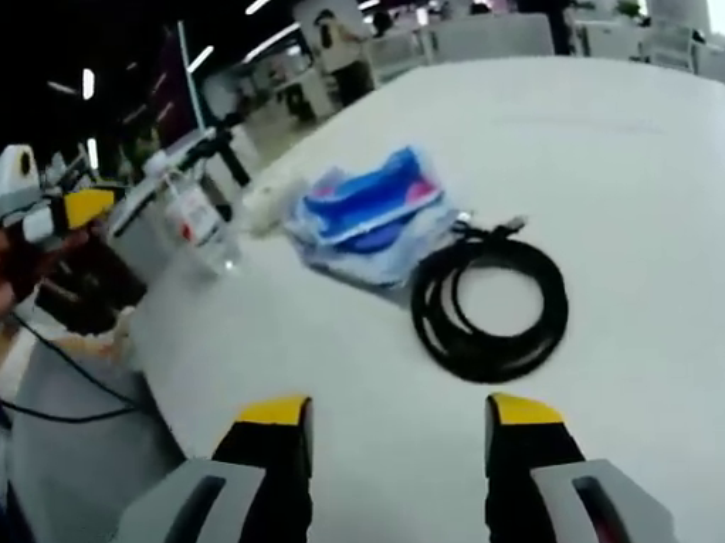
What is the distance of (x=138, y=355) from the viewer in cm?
33.2

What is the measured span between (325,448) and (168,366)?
237 mm

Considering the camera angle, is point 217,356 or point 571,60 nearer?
point 217,356

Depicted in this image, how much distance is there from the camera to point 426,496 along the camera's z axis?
12.4 cm

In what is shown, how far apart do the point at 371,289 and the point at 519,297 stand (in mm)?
117

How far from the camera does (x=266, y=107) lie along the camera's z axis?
164.77 inches

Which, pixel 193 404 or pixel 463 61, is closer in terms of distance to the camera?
pixel 193 404

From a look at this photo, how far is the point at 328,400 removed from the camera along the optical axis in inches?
7.50

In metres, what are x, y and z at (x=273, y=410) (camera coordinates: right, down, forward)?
(-0.031, 0.047, 0.092)

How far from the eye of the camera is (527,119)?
35.4 centimetres

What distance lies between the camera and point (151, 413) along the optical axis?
24.7cm

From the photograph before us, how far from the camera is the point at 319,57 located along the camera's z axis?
8.975ft

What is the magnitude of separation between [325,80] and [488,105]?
377.9 centimetres

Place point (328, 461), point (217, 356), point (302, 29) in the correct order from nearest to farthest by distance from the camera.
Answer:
point (328, 461) < point (217, 356) < point (302, 29)

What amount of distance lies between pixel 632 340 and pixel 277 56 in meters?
5.126

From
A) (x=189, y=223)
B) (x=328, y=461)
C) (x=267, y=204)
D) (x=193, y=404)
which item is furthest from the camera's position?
(x=267, y=204)

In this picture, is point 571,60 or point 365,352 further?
point 571,60

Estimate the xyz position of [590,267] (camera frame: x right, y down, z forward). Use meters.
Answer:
(0.164, -0.002, 0.171)

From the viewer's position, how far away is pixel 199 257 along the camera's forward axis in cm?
34.5

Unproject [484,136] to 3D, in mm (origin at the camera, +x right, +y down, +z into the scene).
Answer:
(164, -185, 357)

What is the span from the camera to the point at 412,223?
0.268m

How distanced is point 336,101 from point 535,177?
13.125ft

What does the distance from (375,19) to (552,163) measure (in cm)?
310.2
